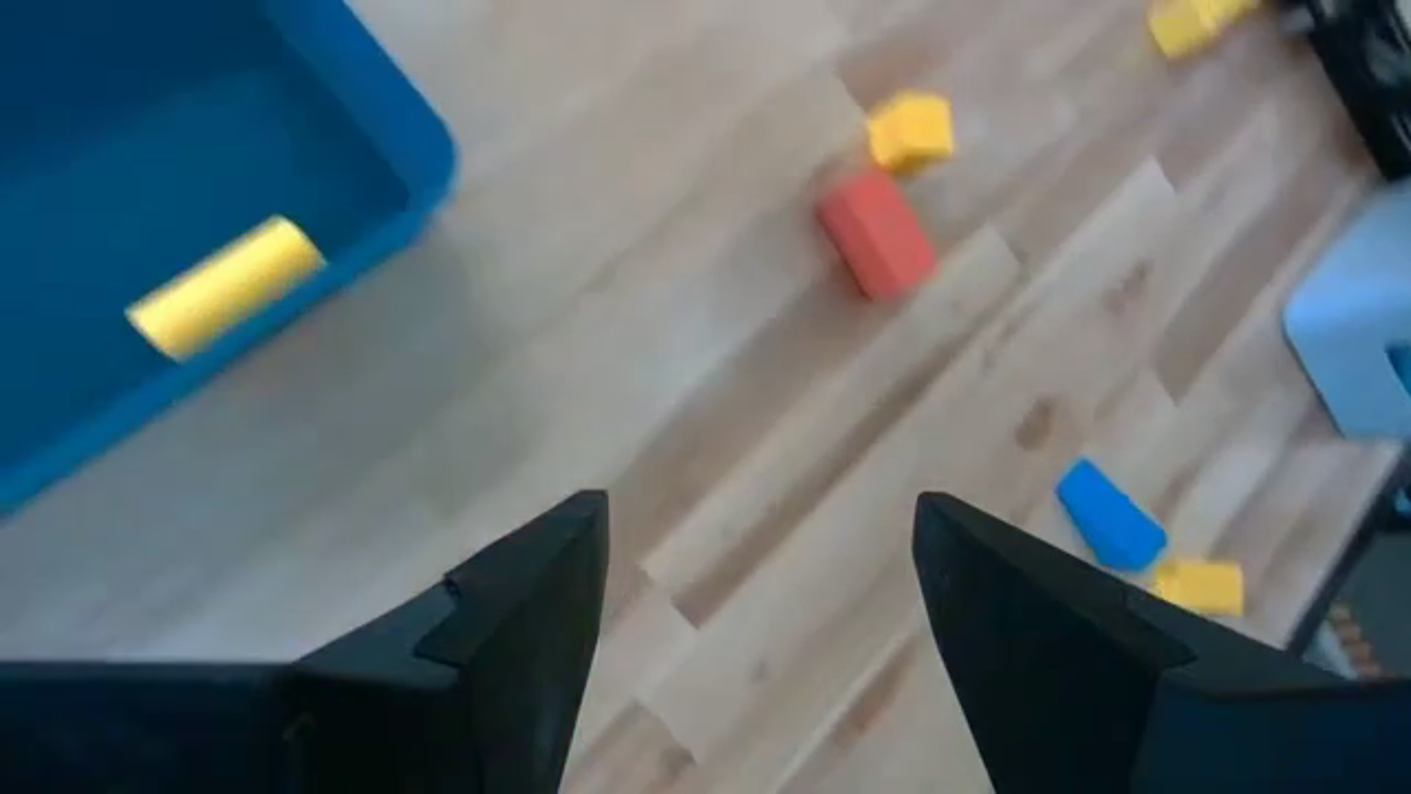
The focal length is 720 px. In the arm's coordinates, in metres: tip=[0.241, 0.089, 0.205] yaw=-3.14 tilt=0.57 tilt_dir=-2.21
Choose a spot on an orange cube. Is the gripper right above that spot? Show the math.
Orange cube: at (869, 219)
Spot straight below the gripper: (557, 492)
Offset right in the image ≈ 0.144 m
Offset up in the image ≈ 0.132 m
Image right, in the arm's axes = (cos(yaw), sin(yaw)) = (cos(-3.14), sin(-3.14)) = (-1.000, -0.002)
Image up, in the arm's axes = (-sin(yaw), cos(yaw)) = (0.002, -1.000)
Move = offset right × image right + offset up × image up = 0.144 × (-1.000, -0.002) + 0.132 × (0.002, -1.000) = (-0.144, -0.132) m
Goal = tip + move = (0.241, 0.089) + (-0.144, -0.132) = (0.097, -0.043) m
Length of the move = √((-0.144)² + (-0.132)²) = 0.195 m
Lined up (within 0.02 m)? 0.195 ≥ 0.02, so no
